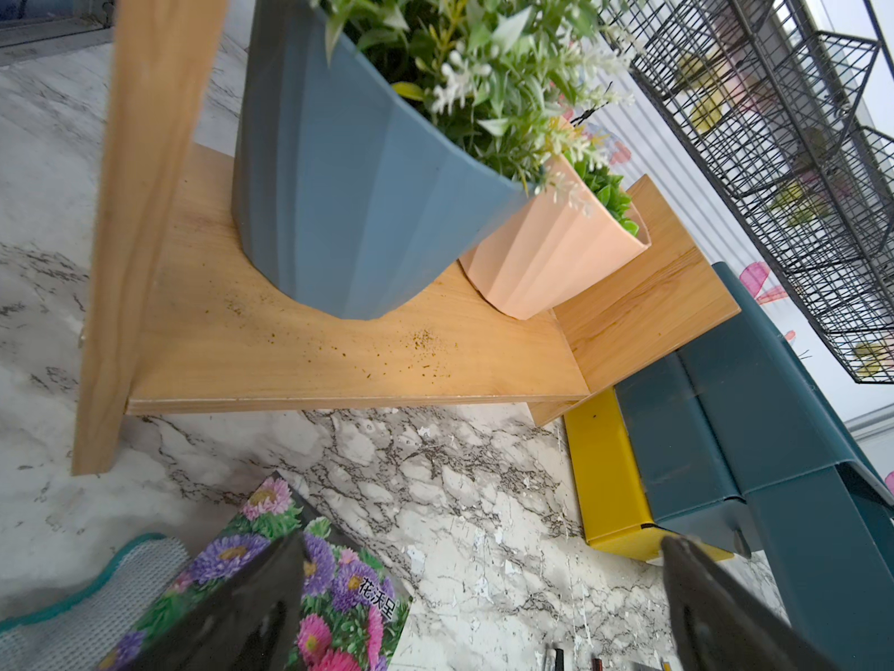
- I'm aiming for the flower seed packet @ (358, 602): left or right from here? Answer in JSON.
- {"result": "left"}
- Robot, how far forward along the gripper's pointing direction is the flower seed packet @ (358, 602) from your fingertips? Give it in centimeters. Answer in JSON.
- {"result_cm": 6.1}
